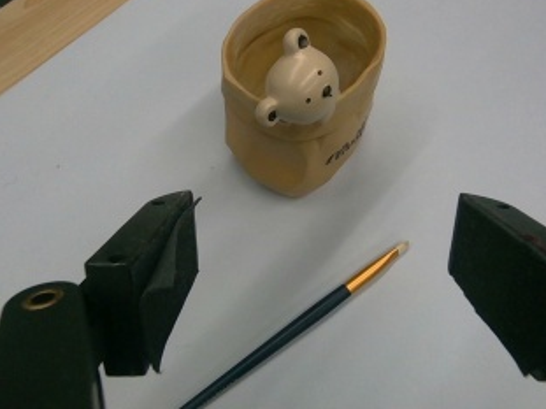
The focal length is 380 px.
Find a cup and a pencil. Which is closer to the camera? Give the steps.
Cup: at (302, 88), depth ≈ 13.5 cm
Pencil: at (301, 325), depth ≈ 19.5 cm
Comparison: 13.5 < 19.5
Answer: cup
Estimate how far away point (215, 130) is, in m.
0.24
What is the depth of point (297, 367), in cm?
19.1
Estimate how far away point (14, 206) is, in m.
0.23
